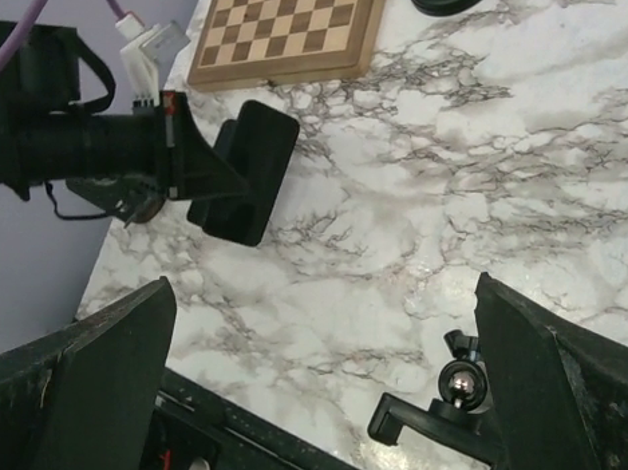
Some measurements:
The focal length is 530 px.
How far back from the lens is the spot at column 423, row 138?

Roughly 535 mm from the viewpoint.

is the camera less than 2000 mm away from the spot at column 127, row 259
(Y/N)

Y.

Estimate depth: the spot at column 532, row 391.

Somewhere near 101 mm.

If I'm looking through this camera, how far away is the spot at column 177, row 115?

About 472 mm from the camera.

